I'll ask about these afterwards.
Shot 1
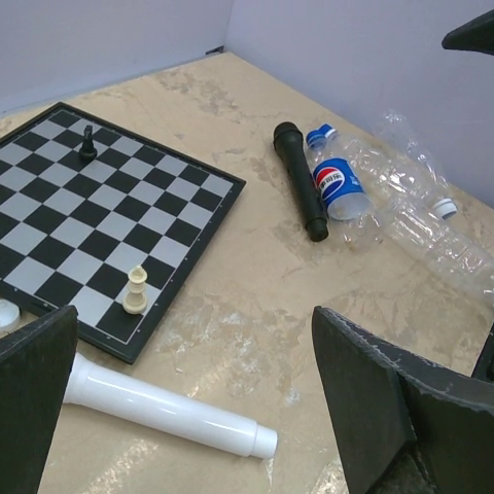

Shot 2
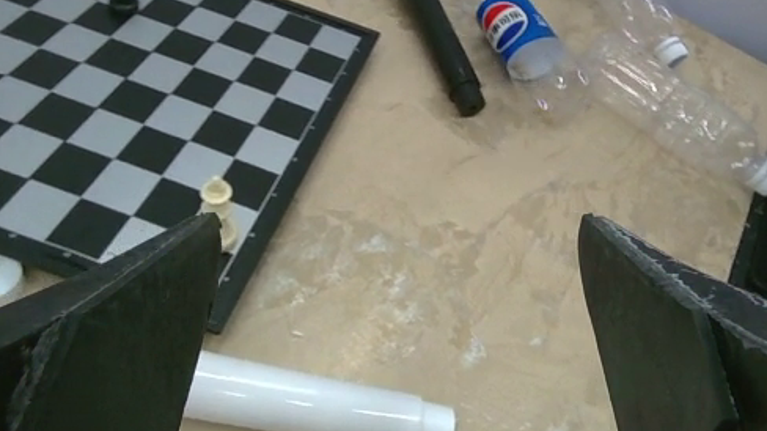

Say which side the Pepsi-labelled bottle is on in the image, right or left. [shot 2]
Right
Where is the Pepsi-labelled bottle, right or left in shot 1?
Right
